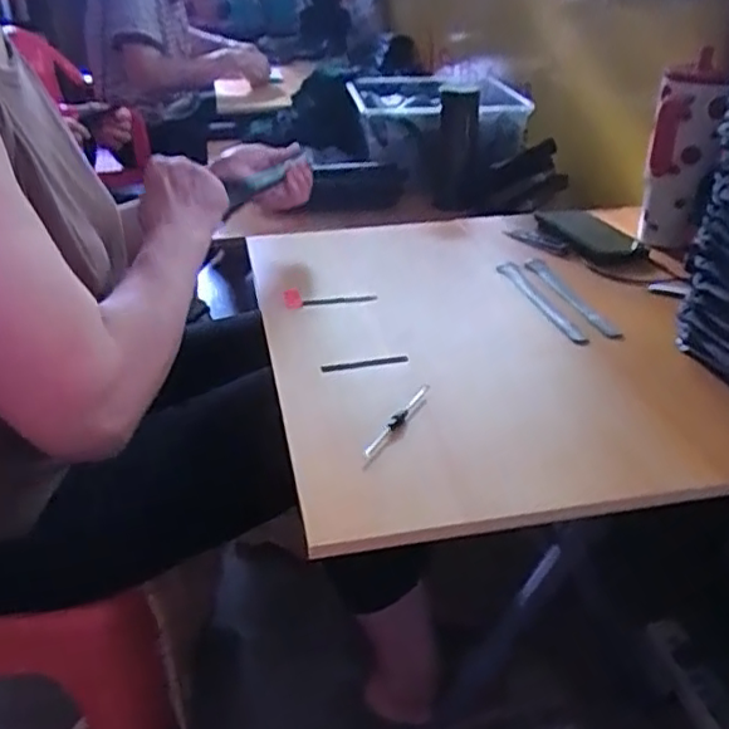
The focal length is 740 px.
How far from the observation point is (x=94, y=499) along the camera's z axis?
33.63 inches

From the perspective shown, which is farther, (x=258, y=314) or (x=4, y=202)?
(x=258, y=314)

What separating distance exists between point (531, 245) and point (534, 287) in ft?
0.60

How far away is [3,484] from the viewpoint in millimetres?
737

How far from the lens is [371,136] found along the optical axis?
63.14 inches

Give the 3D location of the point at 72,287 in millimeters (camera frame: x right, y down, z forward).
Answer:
(-254, -67, 642)

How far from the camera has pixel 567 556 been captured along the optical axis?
31.73 inches

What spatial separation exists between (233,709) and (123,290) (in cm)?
68.6

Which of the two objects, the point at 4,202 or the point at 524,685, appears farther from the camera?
the point at 524,685

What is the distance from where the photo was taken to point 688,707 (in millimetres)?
1007

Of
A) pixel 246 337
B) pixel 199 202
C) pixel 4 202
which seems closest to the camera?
pixel 4 202

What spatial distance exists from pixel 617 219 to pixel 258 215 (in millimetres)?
621

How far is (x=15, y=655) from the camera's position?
2.590ft

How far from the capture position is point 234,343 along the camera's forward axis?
923 mm

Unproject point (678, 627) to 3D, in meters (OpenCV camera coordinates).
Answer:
(0.448, 0.376, 1.053)

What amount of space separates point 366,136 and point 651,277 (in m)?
0.78

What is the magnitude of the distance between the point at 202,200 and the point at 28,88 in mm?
307

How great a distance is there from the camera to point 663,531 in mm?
1023

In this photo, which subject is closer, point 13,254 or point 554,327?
point 13,254

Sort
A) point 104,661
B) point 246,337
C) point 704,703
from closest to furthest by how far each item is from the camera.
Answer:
point 104,661
point 246,337
point 704,703

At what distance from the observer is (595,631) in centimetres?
104.1

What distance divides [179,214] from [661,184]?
73.9cm

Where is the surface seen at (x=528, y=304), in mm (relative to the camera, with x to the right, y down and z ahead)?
(192, -70, 864)
